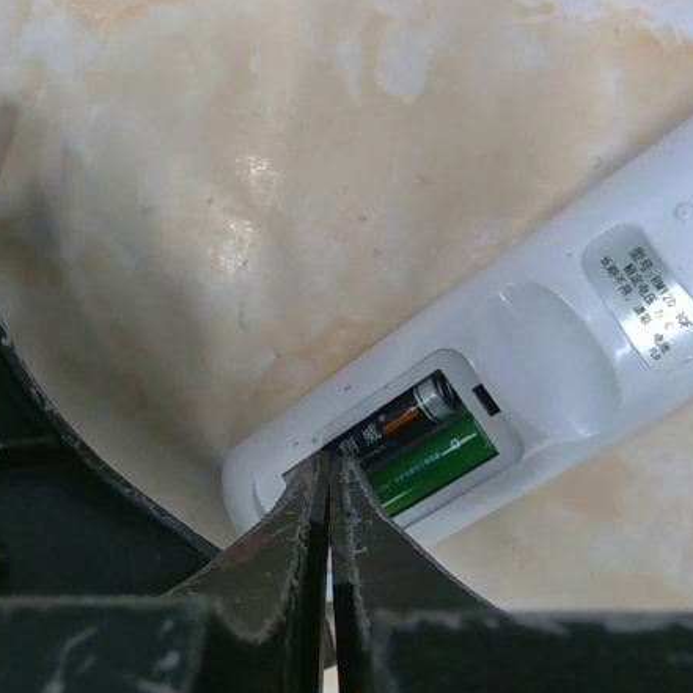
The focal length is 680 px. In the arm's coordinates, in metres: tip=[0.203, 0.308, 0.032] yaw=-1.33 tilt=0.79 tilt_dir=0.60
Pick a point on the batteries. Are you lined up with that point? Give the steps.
Batteries: pixel (436, 445)
Spot straight below the gripper: (362, 446)
Offset right in the image ~ 0.023 m
Offset up in the image ~ 0.008 m
Image right, in the arm's axes = (cos(yaw), sin(yaw)) = (cos(-1.33), sin(-1.33)) = (0.238, -0.971)
Image up, in the arm's axes = (-sin(yaw), cos(yaw)) = (0.971, 0.238)
Move = offset right * image right + offset up * image up = 0.023 * (0.238, -0.971) + 0.008 * (0.971, 0.238) = (0.013, -0.020) m
Target = tip + move = (0.203, 0.308) + (0.013, -0.020) = (0.216, 0.288) m
Distance to move = sqrt(0.013**2 + (-0.020)**2) = 0.024 m
Lined up (within 0.02 m)? 0.024 >= 0.02, so no
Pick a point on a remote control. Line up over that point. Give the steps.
Remote control: pixel (627, 324)
Spot straight below the gripper: (362, 446)
Offset right in the image ~ 0.059 m
Offset up in the image ~ 0.033 m
Image right, in the arm's axes = (cos(yaw), sin(yaw)) = (cos(-1.33), sin(-1.33)) = (0.238, -0.971)
Image up, in the arm's axes = (-sin(yaw), cos(yaw)) = (0.971, 0.238)
Move = offset right * image right + offset up * image up = 0.059 * (0.238, -0.971) + 0.033 * (0.971, 0.238) = (0.046, -0.049) m
Target = tip + move = (0.203, 0.308) + (0.046, -0.049) = (0.249, 0.259) m
Distance to move = sqrt(0.046**2 + (-0.049)**2) = 0.067 m
Lined up before the move (within 0.02 m)? 0.067 >= 0.02, so no
